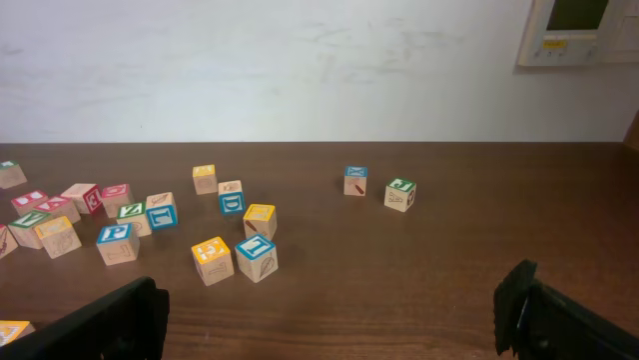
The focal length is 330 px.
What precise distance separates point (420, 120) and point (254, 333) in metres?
0.484

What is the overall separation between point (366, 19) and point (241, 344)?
0.499m

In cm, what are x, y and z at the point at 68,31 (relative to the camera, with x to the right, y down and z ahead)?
(-42.4, -25.1, 54.7)

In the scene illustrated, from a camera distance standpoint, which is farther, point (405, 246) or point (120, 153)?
point (120, 153)

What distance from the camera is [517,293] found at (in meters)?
0.084

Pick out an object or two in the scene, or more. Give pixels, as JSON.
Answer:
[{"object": "yellow cube", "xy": [10, 331]}]

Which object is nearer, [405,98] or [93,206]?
[93,206]

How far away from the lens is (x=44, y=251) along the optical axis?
37.0 centimetres

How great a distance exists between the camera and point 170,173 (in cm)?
53.2

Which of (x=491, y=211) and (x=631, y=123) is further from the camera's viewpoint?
(x=631, y=123)

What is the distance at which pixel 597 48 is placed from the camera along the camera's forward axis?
0.526 meters

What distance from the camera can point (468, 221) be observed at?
0.409 meters

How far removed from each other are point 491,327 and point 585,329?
0.254 meters

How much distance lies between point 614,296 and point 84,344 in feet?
1.357

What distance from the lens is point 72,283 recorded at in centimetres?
32.8

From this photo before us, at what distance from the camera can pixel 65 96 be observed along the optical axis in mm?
604

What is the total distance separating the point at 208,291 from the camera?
0.317m

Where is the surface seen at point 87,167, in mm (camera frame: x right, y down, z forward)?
(-396, -20, 554)
